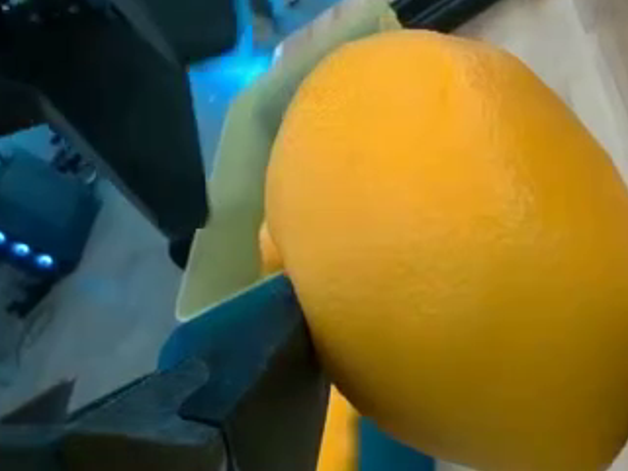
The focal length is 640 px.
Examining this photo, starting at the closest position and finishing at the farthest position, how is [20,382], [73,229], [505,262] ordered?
[505,262], [20,382], [73,229]

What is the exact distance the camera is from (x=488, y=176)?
0.07 m

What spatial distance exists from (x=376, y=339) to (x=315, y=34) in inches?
26.13

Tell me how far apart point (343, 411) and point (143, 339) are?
2.33 m

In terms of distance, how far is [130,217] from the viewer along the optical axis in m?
3.29

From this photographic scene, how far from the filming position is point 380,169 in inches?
3.17

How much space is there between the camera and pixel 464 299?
0.07 m

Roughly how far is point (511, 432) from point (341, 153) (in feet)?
0.14

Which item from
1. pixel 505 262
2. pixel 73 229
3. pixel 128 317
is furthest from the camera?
pixel 73 229

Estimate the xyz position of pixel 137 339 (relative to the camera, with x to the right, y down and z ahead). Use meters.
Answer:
(-0.655, 0.391, 2.576)

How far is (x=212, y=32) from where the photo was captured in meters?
0.10

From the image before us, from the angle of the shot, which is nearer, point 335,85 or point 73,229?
point 335,85

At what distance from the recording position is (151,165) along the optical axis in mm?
162

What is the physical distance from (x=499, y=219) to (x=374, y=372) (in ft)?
0.09

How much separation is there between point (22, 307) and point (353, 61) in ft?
12.34

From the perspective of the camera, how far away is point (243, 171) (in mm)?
585

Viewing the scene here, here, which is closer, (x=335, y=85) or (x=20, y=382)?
(x=335, y=85)

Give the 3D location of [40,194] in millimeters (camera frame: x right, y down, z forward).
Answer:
(-1353, -214, 3420)

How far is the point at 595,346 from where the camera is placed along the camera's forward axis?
0.07 meters

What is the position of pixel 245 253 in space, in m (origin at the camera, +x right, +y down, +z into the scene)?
(-0.054, 0.014, 0.547)

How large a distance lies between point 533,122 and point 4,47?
0.15 meters

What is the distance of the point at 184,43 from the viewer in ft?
0.32

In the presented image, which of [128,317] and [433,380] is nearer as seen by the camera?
[433,380]
